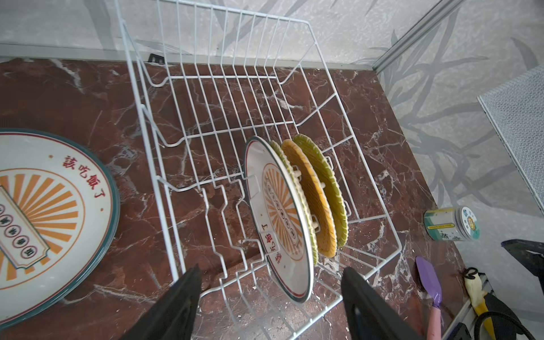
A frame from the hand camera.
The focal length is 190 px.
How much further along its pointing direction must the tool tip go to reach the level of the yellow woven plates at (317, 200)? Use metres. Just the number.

0.125

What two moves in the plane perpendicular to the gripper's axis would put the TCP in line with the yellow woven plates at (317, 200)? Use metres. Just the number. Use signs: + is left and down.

(-0.055, 0.046)

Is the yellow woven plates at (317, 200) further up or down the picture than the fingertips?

up

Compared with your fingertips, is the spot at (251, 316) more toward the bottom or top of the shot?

bottom

